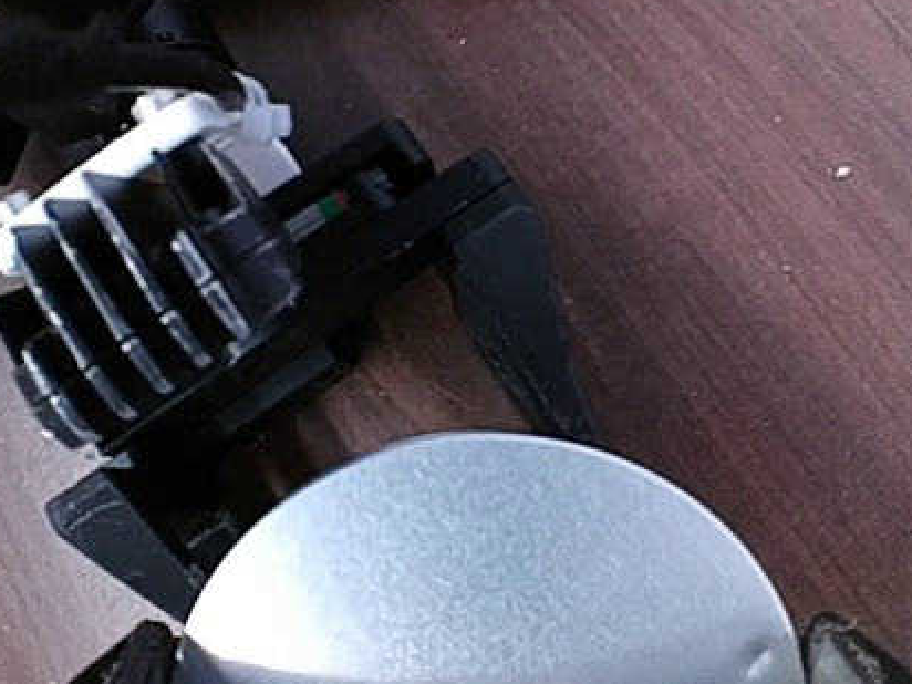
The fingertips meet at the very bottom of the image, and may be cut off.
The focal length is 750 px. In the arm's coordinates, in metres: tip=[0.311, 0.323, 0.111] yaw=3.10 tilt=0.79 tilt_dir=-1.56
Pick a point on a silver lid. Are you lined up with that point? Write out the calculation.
Silver lid: pixel (479, 618)
Where the gripper would land if it went straight down: (490, 671)
Error right in the image ~ 0.001 m
Error up in the image ~ 0.009 m
Image right, in the arm's axes = (cos(yaw), sin(yaw)) = (cos(3.10), sin(3.10)) = (-0.999, 0.042)
Image up, in the arm's axes = (-sin(yaw), cos(yaw)) = (-0.042, -0.999)
Move = error right * image right + error up * image up = 0.001 * (-0.999, 0.042) + 0.009 * (-0.042, -0.999) = (-0.001, -0.009) m
Target = tip + move = (0.311, 0.323) + (-0.001, -0.009) = (0.310, 0.314) m
Distance to move = sqrt((-0.001)**2 + (-0.009)**2) = 0.009 m
Lined up (within 0.02 m)? 0.009 < 0.02, so yes
